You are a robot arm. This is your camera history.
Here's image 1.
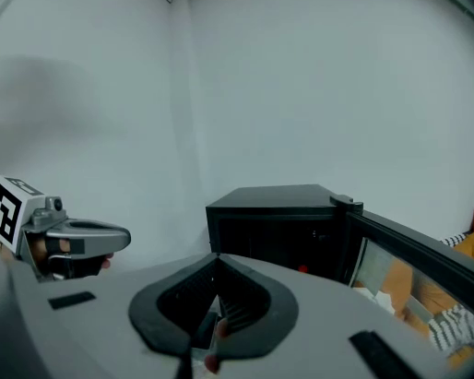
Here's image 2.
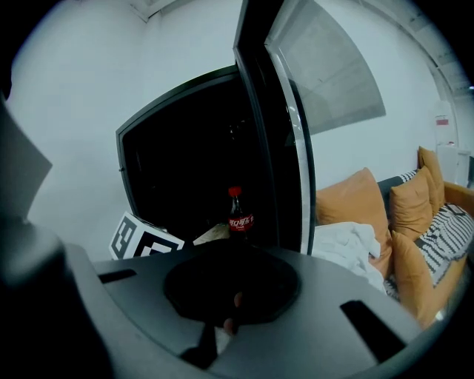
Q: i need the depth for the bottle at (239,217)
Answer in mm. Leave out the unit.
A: 230
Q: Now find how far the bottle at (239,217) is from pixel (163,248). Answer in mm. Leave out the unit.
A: 153
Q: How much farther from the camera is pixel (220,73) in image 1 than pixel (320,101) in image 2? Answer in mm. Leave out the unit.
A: 545
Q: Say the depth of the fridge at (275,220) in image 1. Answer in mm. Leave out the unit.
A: 332
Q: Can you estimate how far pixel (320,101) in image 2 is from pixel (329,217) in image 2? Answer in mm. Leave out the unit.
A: 409
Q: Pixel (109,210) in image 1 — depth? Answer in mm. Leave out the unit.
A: 373
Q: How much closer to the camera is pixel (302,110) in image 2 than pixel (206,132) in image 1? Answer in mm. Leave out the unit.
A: 610
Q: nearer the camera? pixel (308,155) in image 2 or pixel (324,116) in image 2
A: pixel (324,116) in image 2
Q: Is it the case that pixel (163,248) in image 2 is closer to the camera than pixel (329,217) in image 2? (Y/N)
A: Y
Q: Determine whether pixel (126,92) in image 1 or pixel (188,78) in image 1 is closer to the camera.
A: pixel (126,92) in image 1
